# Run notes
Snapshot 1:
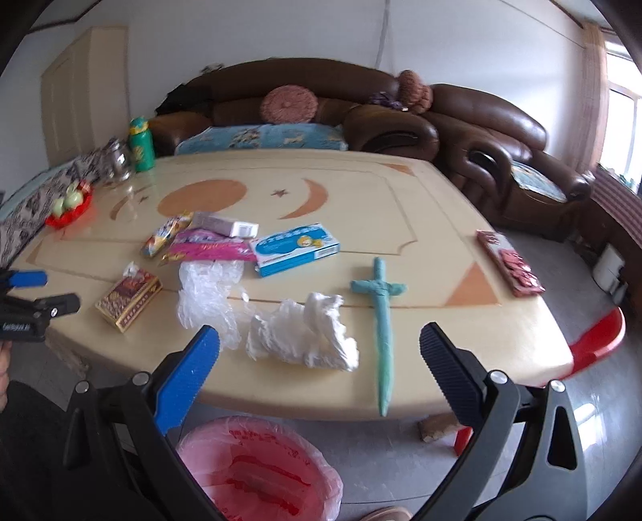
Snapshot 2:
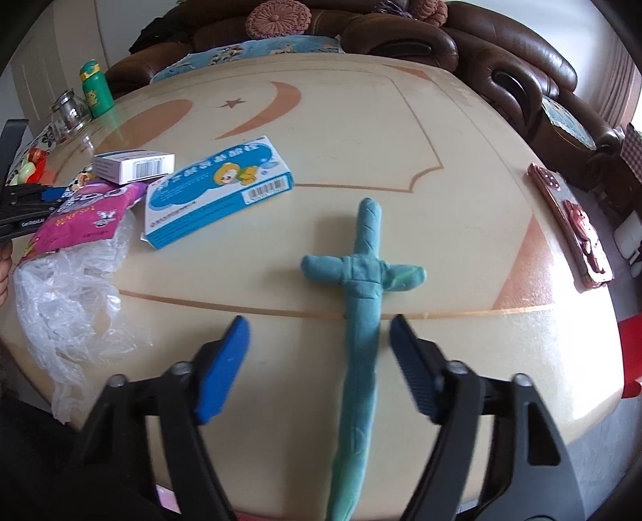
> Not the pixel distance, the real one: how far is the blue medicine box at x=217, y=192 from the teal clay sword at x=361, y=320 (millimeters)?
121
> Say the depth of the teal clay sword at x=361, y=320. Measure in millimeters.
113
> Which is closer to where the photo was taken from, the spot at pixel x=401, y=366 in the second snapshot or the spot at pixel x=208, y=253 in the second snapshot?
spot at pixel x=401, y=366 in the second snapshot
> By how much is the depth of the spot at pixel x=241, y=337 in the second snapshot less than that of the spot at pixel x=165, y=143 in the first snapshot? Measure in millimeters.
1021
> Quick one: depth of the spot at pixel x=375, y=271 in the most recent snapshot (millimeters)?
124
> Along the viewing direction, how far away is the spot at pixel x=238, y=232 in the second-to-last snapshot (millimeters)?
326
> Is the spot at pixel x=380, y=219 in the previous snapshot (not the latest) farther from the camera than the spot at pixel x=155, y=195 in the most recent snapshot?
Yes
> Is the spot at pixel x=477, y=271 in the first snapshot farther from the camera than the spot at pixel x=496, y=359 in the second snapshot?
Yes
